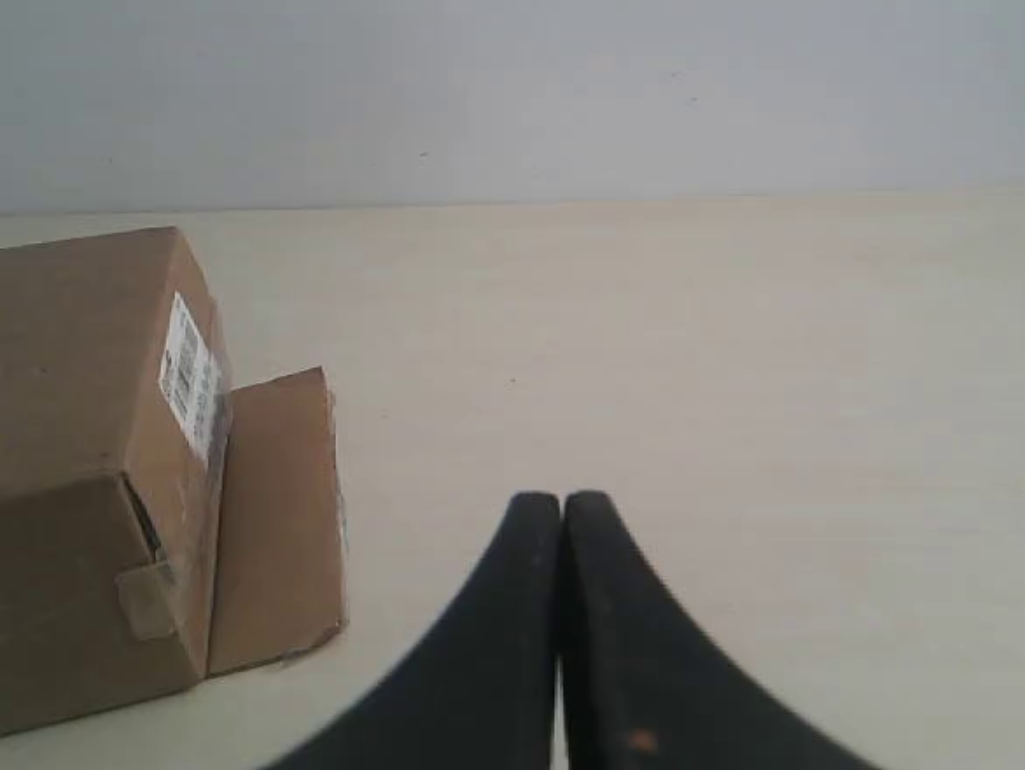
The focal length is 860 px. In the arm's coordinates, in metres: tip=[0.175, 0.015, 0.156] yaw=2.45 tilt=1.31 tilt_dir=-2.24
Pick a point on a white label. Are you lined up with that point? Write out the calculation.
White label: pixel (189, 377)
Where the gripper would land if lowered straight down: below the image
Offset right in the image ≈ -0.157 m
Offset up in the image ≈ 0.200 m
Image right, in the arm's axes = (cos(yaw), sin(yaw)) = (cos(2.45), sin(2.45)) = (-0.770, 0.638)
Image up, in the arm's axes = (-sin(yaw), cos(yaw)) = (-0.638, -0.770)
Move = offset right × image right + offset up × image up = -0.157 × (-0.770, 0.638) + 0.200 × (-0.638, -0.770) = (-0.007, -0.254) m
Target = tip + move = (0.175, 0.015) + (-0.007, -0.254) = (0.168, -0.239) m
Distance to move = √((-0.007)² + (-0.254)²) = 0.254 m
Lined up (within 0.02 m)? 0.254 ≥ 0.02, so no
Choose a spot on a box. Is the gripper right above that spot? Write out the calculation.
Box: pixel (88, 457)
Where the gripper would land if lowered straight down: below the image
Offset right in the image ≈ -0.149 m
Offset up in the image ≈ 0.117 m
Image right, in the arm's axes = (cos(yaw), sin(yaw)) = (cos(2.45), sin(2.45)) = (-0.770, 0.638)
Image up, in the arm's axes = (-sin(yaw), cos(yaw)) = (-0.638, -0.770)
Move = offset right × image right + offset up × image up = -0.149 × (-0.770, 0.638) + 0.117 × (-0.638, -0.770) = (0.040, -0.185) m
Target = tip + move = (0.175, 0.015) + (0.040, -0.185) = (0.215, -0.170) m
Distance to move = √(0.040² + (-0.185)²) = 0.189 m
Lined up (within 0.02 m)? 0.189 ≥ 0.02, so no
